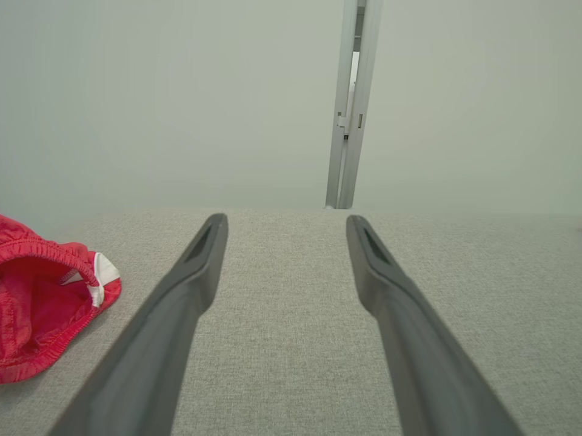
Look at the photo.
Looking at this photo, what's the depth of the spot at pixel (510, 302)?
About 32.7 centimeters

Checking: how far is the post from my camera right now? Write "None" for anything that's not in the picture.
About 77.4 centimeters

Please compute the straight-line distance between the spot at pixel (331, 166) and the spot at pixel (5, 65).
About 87.5 centimeters

